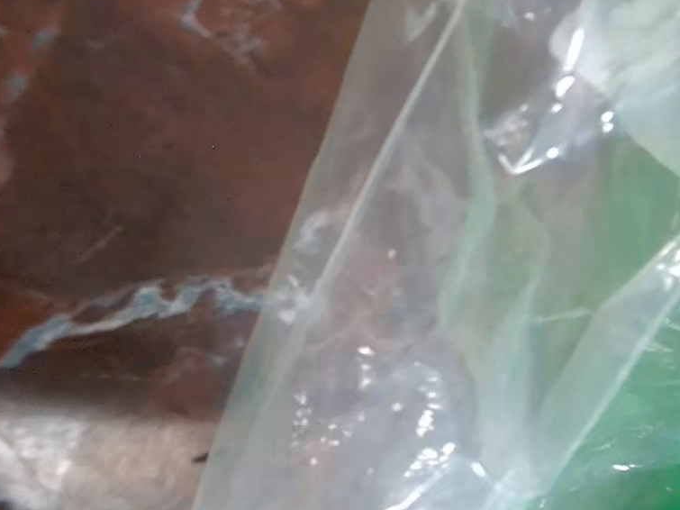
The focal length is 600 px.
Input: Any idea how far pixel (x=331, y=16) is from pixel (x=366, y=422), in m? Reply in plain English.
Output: It's about 0.073 meters.
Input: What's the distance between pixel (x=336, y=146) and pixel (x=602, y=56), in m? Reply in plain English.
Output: ~0.048 meters
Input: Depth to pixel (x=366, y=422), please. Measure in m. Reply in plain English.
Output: Somewhere near 0.124 meters.
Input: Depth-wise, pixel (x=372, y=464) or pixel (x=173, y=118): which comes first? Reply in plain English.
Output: I'd say pixel (x=173, y=118).
